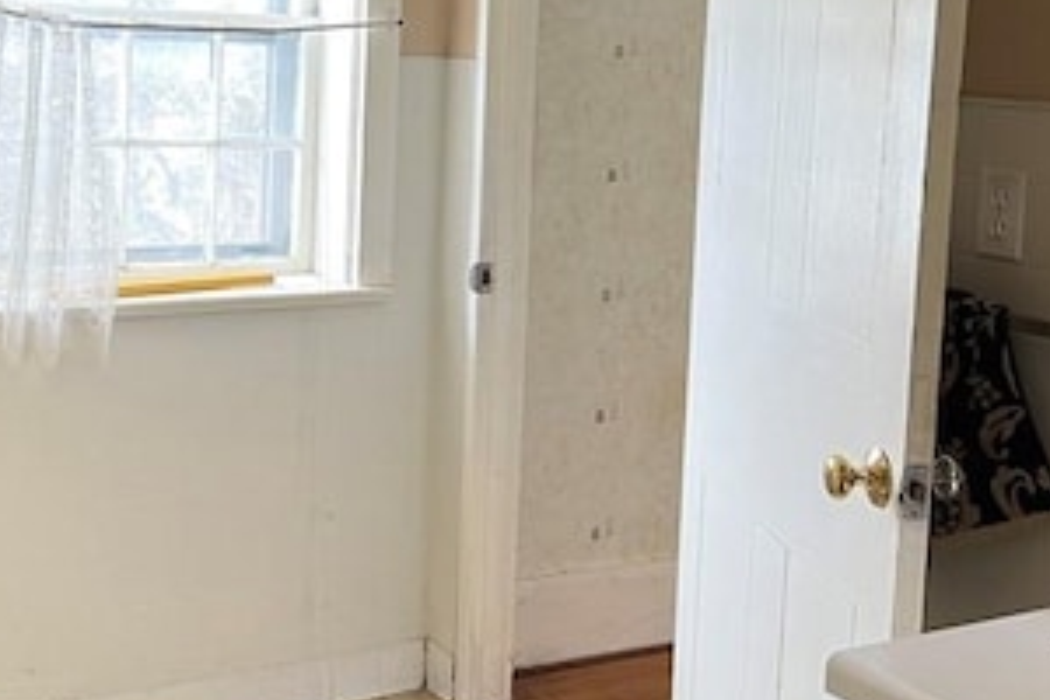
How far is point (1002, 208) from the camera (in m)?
2.180
